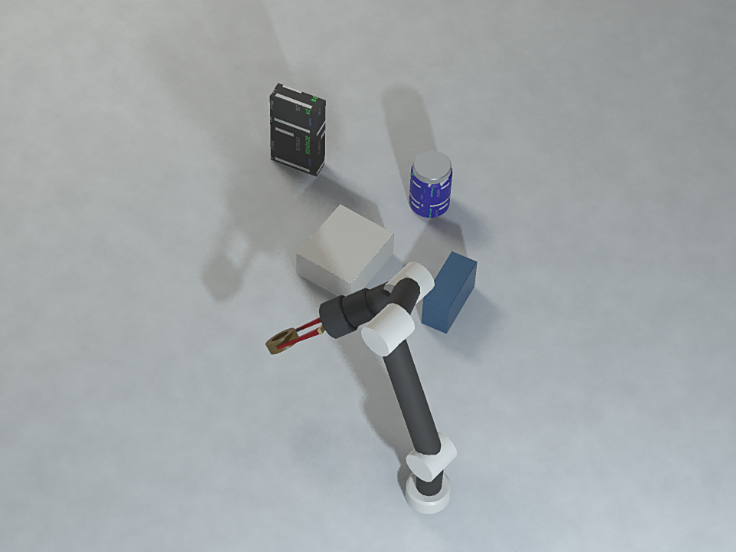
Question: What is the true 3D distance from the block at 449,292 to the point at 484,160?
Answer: From the block at 449,292 to the point at 484,160 it is 1.2 feet.

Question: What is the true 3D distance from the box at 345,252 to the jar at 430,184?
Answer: From the box at 345,252 to the jar at 430,184 it is 0.7 feet.

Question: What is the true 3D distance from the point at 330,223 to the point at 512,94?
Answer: From the point at 330,223 to the point at 512,94 it is 1.7 feet.

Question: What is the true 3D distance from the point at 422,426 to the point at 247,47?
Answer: From the point at 422,426 to the point at 247,47 it is 3.5 feet.

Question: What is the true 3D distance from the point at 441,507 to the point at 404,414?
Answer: From the point at 441,507 to the point at 404,414 it is 0.7 feet.

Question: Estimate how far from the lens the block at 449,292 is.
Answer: Judging by eye, the block at 449,292 is 12.0 feet from the camera.

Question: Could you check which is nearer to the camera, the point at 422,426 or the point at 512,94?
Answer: In this photo, of the point at 422,426 and the point at 512,94, the one closer to the camera is the point at 422,426.

